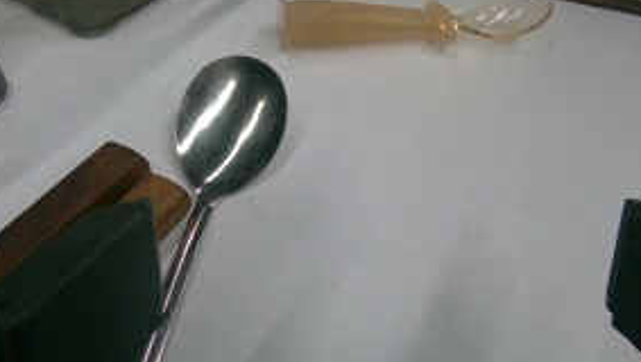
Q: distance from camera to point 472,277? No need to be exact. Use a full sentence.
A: From the viewpoint of this photo, point 472,277 is 152 millimetres away.
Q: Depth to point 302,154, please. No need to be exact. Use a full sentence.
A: Relative to the camera, point 302,154 sits at a depth of 177 millimetres.
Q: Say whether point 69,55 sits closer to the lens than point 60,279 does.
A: Nope
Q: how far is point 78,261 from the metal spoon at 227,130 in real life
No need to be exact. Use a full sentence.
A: The real-world distance between the metal spoon at 227,130 and point 78,261 is approximately 100 millimetres.
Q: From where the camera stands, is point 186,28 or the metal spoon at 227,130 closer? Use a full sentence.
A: Depth-wise, of point 186,28 and the metal spoon at 227,130, the nearer is the metal spoon at 227,130.
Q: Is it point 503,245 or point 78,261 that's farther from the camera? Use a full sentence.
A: Given point 503,245 and point 78,261, the farther one from the lens is point 503,245.
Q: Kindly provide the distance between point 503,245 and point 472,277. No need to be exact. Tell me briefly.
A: Point 503,245 and point 472,277 are 18 millimetres apart.
